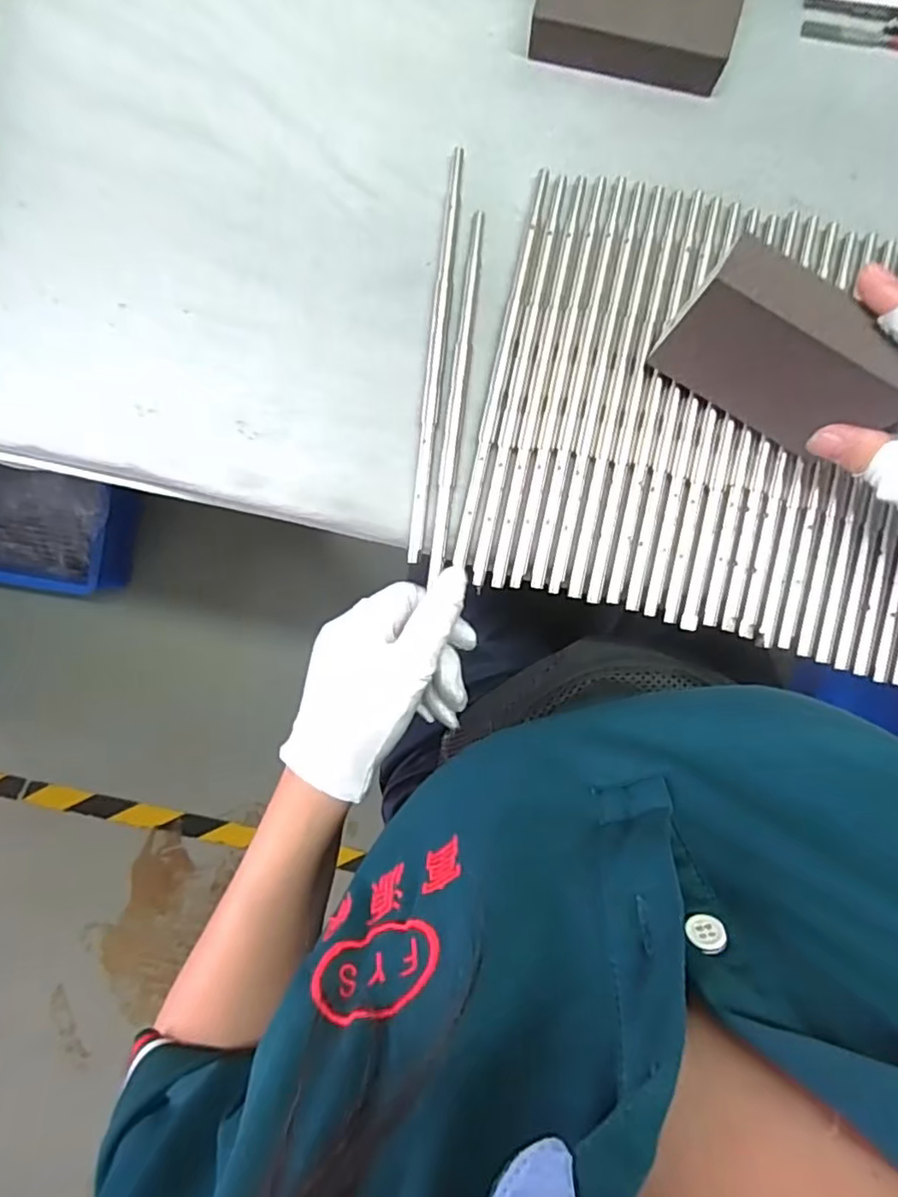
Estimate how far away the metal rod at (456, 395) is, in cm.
32.5
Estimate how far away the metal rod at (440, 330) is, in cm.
32.3
